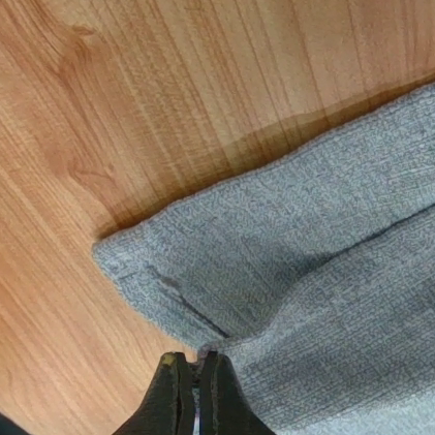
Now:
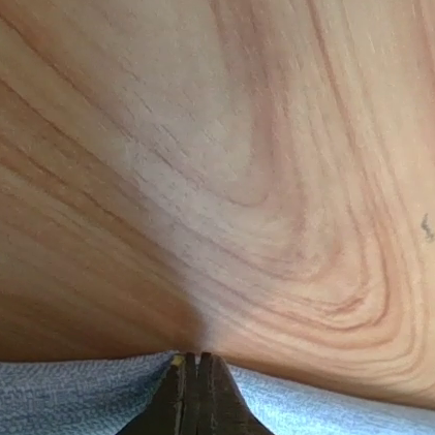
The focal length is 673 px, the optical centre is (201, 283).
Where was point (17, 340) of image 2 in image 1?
out of view
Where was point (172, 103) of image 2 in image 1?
out of view
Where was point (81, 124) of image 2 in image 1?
out of view
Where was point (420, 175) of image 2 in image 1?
out of view
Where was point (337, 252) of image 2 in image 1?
out of view
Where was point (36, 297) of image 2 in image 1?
out of view
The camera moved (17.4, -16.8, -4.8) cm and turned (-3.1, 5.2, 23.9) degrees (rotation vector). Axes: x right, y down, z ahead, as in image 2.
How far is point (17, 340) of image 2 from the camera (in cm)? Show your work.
In image 1: out of view, so can't triangulate
Depth by eye ≈ 12.0 cm
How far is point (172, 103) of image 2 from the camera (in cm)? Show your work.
In image 1: out of view, so can't triangulate
Depth by eye ≈ 9.2 cm
